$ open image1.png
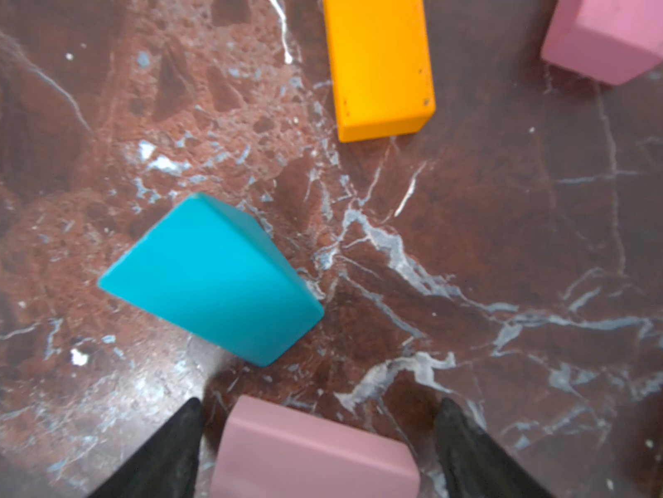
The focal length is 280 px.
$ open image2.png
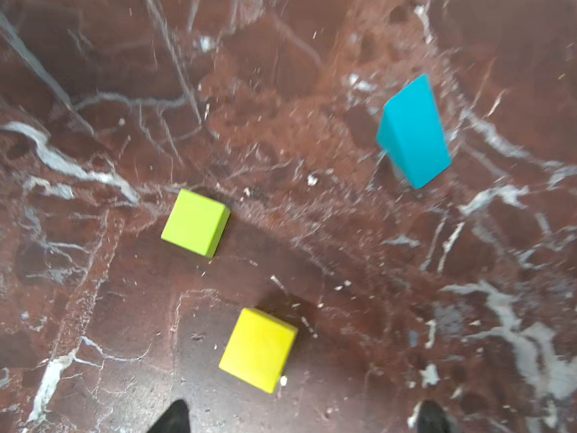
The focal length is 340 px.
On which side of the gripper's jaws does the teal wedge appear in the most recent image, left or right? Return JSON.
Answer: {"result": "right"}
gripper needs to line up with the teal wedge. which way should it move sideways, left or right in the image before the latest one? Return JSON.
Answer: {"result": "left"}
